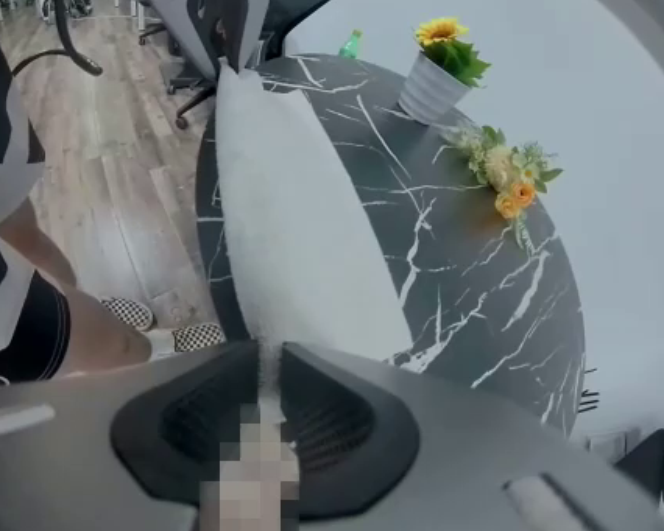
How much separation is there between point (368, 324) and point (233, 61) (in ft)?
0.827

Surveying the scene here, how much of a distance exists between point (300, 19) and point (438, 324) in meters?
1.188

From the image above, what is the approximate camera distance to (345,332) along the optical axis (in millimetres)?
150

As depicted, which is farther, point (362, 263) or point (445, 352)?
point (445, 352)

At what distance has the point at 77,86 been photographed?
692 millimetres

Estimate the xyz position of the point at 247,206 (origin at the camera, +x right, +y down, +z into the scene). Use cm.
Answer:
(-5.3, -3.7, 13.9)

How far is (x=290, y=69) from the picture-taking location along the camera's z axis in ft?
0.918

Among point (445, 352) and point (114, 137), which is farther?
point (114, 137)

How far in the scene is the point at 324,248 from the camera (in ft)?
0.523

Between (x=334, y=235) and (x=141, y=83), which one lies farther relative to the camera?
(x=141, y=83)

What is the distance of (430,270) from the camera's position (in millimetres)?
224

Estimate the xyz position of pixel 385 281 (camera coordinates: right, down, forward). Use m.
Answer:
(0.043, 0.013, 0.192)

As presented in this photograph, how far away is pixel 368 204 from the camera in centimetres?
22.0

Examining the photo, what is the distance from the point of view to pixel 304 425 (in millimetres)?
100

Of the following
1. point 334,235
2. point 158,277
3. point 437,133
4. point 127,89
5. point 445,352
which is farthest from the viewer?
point 127,89

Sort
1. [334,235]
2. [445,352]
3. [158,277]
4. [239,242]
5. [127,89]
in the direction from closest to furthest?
[239,242]
[334,235]
[445,352]
[158,277]
[127,89]

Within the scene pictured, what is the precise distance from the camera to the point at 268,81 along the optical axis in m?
0.243

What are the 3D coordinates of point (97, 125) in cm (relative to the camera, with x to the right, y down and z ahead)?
(-124.2, -73.8, 72.2)

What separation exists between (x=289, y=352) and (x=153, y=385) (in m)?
0.058

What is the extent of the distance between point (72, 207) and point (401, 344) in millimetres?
1208

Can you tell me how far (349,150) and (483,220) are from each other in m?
0.217

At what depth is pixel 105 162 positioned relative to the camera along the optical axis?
0.702m

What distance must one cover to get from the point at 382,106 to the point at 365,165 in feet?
0.595
